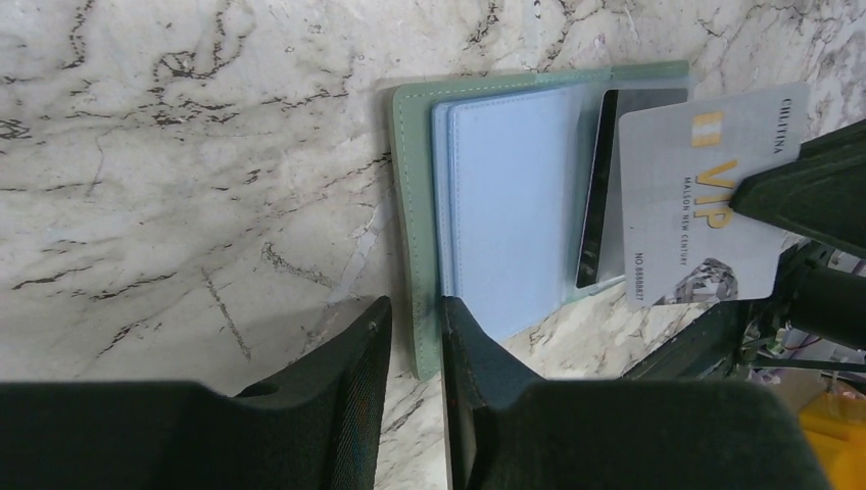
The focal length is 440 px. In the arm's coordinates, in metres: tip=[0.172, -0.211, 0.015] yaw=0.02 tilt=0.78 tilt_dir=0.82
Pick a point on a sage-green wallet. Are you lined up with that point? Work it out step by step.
Sage-green wallet: at (416, 96)
Spot straight below the gripper: (415, 305)
Gap right in the image ≈ 0.000 m
Gap up in the image ≈ 0.067 m
Image right, in the arm's axes = (cos(yaw), sin(yaw)) = (cos(0.02), sin(0.02)) = (1.000, 0.020)
Image up, in the arm's axes = (-sin(yaw), cos(yaw)) = (-0.020, 1.000)
Move = gap right × image right + gap up × image up = 0.000 × (1.000, 0.020) + 0.067 × (-0.020, 1.000) = (-0.001, 0.067) m
New position = tip + move = (0.172, -0.211) + (-0.001, 0.067) = (0.171, -0.144) m
Distance to move = √((-0.001)² + 0.067²) = 0.067 m
Lined up (within 0.02 m)? 0.067 ≥ 0.02, so no
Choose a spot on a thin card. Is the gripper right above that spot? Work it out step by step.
Thin card: at (702, 252)
Spot straight below the gripper: (415, 305)
Gap right in the image ≈ 0.102 m
Gap up in the image ≈ 0.011 m
Image right, in the arm's axes = (cos(yaw), sin(yaw)) = (cos(0.02), sin(0.02)) = (1.000, 0.020)
Image up, in the arm's axes = (-sin(yaw), cos(yaw)) = (-0.020, 1.000)
Move = gap right × image right + gap up × image up = 0.102 × (1.000, 0.020) + 0.011 × (-0.020, 1.000) = (0.102, 0.013) m
New position = tip + move = (0.172, -0.211) + (0.102, 0.013) = (0.274, -0.198) m
Distance to move = √(0.102² + 0.013²) = 0.103 m
Lined up (within 0.02 m)? 0.103 ≥ 0.02, so no
